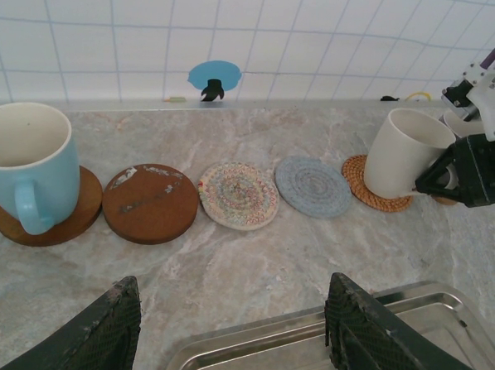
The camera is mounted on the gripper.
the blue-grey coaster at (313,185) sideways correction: Right 11 centimeters
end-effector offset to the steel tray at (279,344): Right 5 centimeters, down 21 centimeters, forward 13 centimeters
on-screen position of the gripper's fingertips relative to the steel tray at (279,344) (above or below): Above
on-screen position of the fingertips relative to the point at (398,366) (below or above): Above
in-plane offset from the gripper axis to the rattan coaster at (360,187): Right 18 centimeters, down 15 centimeters
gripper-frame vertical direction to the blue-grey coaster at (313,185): Down
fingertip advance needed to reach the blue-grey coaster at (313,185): 33 centimeters
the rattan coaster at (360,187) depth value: 46 centimeters
